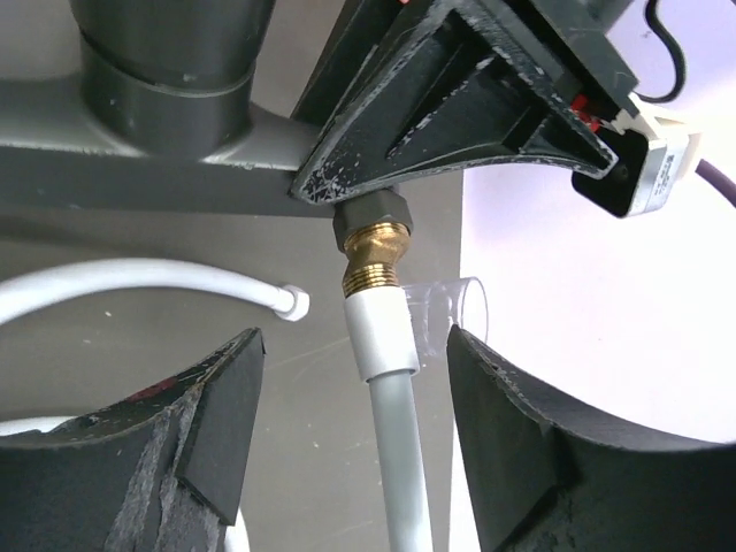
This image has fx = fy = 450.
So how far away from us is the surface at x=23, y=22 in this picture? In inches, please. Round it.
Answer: 7 inches
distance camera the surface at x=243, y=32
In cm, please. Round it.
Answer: 12 centimeters
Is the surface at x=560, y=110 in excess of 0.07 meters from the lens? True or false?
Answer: true
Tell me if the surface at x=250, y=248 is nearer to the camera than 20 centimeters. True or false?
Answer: false
